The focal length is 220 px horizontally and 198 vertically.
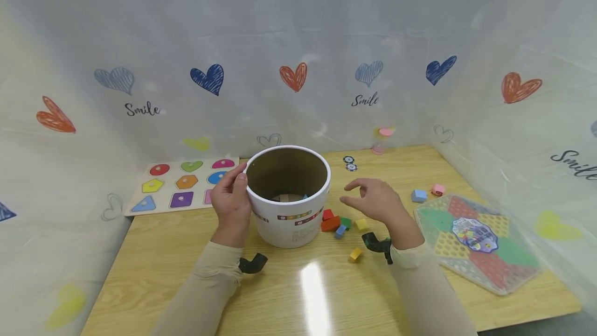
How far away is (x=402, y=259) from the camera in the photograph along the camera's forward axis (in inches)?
15.18

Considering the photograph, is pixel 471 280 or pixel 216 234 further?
pixel 471 280

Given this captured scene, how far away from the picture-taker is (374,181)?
0.467 m

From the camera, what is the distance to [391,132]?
0.743 meters

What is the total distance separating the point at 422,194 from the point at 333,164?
292 mm

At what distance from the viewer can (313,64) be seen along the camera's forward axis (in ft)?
1.811

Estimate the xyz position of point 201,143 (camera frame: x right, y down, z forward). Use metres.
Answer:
(-0.315, -0.085, 0.696)

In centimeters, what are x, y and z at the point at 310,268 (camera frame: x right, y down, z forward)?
(2.2, 25.4, 50.5)

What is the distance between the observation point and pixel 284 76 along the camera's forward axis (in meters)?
0.550

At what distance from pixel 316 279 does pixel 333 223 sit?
153 millimetres

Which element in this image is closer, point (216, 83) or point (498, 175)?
point (216, 83)

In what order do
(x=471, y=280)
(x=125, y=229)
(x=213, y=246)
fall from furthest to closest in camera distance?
(x=125, y=229)
(x=471, y=280)
(x=213, y=246)

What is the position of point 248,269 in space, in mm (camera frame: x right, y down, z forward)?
(-101, 217, 424)

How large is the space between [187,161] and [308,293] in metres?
0.579

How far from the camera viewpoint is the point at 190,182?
2.220ft

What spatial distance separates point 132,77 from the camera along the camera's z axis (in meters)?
0.517

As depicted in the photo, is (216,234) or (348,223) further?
(348,223)

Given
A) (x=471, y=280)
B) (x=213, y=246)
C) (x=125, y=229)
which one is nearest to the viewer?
(x=213, y=246)

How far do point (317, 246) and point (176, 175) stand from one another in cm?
49.6

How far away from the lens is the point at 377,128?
73.3cm

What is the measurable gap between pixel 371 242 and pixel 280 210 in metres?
0.200

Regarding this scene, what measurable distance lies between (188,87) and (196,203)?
34.3 centimetres

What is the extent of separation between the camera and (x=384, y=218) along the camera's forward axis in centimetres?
41.3
